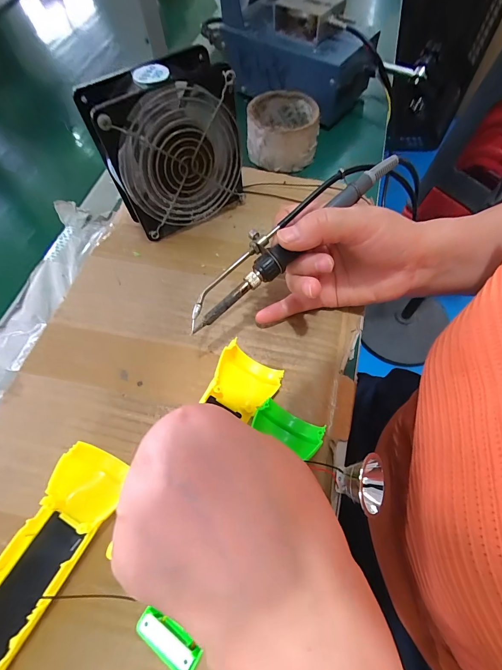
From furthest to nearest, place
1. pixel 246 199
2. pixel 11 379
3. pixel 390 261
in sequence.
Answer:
pixel 246 199
pixel 11 379
pixel 390 261

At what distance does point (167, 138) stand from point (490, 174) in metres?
1.222

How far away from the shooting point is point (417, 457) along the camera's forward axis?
8.36 inches

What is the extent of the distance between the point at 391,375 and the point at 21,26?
105.9cm

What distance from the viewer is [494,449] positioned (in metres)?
0.157

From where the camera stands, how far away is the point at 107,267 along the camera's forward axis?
13.13 inches

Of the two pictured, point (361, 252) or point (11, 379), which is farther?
point (11, 379)

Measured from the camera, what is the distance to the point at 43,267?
13.62 inches

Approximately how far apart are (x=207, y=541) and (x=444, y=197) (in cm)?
127.5

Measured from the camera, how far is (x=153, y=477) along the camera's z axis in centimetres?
12.5

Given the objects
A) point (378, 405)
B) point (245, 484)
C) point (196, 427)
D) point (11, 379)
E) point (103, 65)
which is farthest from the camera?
point (103, 65)

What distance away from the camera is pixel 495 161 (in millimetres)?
1016

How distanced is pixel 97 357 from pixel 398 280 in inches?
10.52

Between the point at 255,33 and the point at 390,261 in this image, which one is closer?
the point at 390,261

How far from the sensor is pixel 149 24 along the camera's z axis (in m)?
0.526

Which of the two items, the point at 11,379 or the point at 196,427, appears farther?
the point at 11,379

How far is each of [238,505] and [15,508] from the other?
0.675 ft

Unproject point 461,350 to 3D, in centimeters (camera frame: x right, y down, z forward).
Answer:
(14.8, 1.2, 20.6)

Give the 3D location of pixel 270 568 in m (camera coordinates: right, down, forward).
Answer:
(0.007, 0.080, 0.098)

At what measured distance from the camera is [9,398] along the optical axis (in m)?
0.266

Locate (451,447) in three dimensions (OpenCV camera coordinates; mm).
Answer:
(126, 71, 178)

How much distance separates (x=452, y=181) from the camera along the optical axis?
3.341 feet

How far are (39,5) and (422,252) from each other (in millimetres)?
2058
